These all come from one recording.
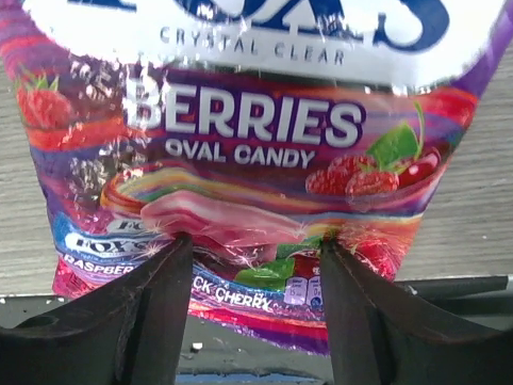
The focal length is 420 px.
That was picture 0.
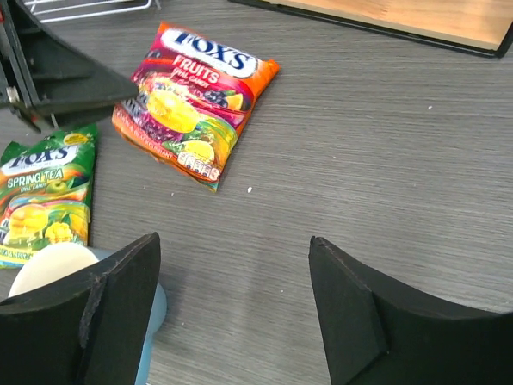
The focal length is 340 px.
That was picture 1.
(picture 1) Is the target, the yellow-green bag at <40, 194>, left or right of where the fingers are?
left

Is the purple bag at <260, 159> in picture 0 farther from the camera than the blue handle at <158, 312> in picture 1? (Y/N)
N

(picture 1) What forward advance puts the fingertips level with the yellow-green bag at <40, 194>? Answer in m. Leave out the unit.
0.155

